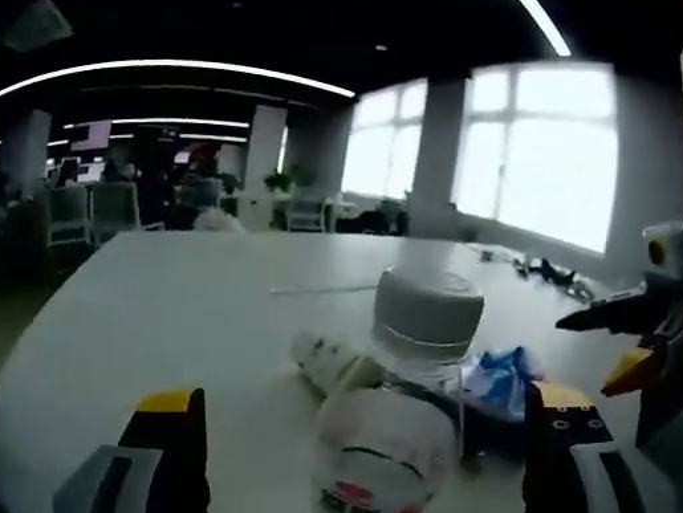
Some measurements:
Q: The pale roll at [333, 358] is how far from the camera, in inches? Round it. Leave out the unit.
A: 9
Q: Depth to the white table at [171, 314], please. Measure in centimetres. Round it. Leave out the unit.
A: 35
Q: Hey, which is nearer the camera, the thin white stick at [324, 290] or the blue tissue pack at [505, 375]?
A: blue tissue pack
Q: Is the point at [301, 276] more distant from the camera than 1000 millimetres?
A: no
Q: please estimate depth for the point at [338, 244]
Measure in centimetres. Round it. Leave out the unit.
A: 99
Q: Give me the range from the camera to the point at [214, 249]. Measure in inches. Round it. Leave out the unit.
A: 28
